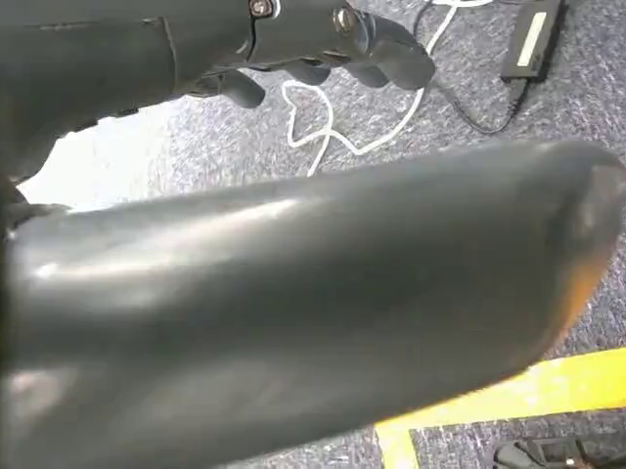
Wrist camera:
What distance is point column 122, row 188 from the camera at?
About 127.2 centimeters from the camera.
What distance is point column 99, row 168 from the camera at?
About 142.6 centimeters from the camera.
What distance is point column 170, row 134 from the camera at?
About 119.8 centimeters from the camera.
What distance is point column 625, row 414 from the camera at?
About 42.1 centimeters from the camera.
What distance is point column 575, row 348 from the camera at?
About 45.4 centimeters from the camera.
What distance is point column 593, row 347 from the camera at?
About 44.4 centimeters from the camera.
